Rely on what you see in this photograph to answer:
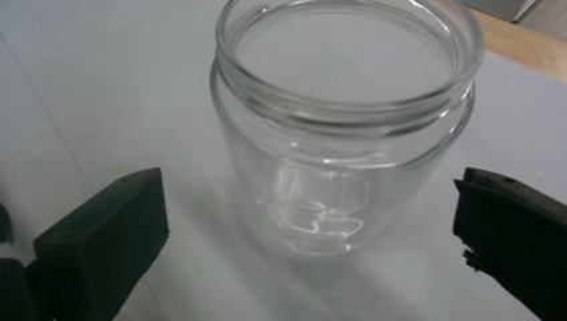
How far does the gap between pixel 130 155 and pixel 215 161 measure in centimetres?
5.8

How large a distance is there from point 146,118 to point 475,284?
0.735 feet

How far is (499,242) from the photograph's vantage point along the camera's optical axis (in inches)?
2.89

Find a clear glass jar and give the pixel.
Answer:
(344, 127)

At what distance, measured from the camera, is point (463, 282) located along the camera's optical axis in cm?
14.0

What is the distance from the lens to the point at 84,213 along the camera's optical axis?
6.4 cm

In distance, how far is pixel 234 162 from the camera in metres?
0.186

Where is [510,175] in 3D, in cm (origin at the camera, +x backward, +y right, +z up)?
(-17.5, 13.8, -1.0)

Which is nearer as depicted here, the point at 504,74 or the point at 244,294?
the point at 244,294

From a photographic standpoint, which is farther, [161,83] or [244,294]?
[161,83]

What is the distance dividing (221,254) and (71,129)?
0.488ft

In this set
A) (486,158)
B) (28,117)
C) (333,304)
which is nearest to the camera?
(333,304)

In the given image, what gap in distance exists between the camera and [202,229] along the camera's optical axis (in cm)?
16.1

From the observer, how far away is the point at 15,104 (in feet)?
0.724

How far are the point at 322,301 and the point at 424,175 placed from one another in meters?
0.096

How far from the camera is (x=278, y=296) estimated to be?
139 mm

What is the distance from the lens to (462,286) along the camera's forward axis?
13.9cm

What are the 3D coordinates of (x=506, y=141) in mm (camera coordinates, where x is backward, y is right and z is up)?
(-191, 148, 13)
